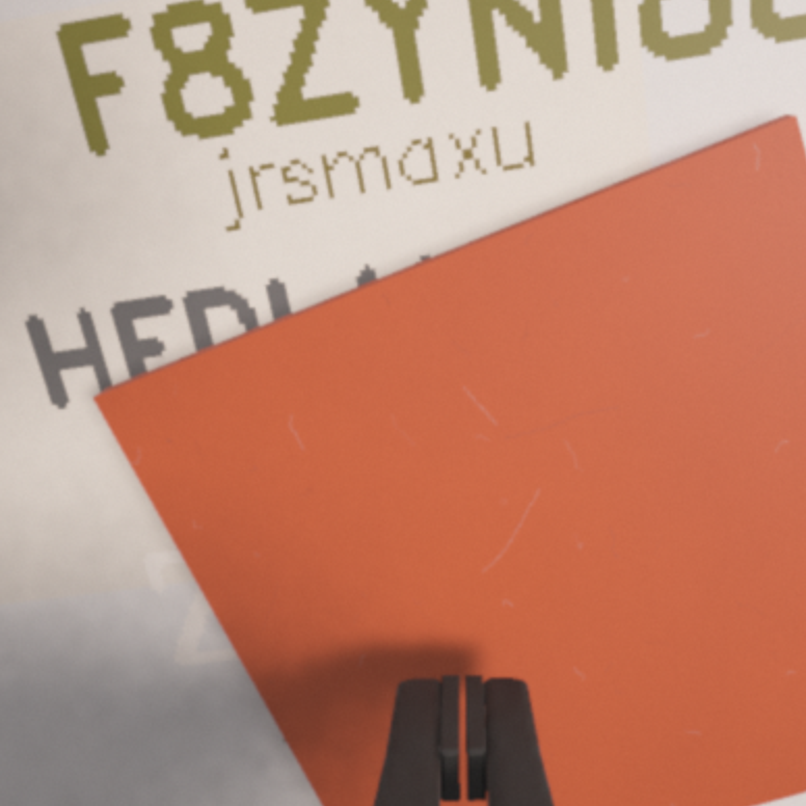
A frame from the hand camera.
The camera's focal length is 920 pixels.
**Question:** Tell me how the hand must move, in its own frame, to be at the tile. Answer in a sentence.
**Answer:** The move that takes the tool tip to the tile, in its own frame, is 1.4 cm to the right, 2.2 cm up and 1.0 cm forward.

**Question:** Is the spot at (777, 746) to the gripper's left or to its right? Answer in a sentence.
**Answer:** For alignment with the spot at (777, 746), the direction of travel is right.

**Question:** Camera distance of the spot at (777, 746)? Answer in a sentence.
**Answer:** The spot at (777, 746) lies at roughly 13.0 cm from the camera.

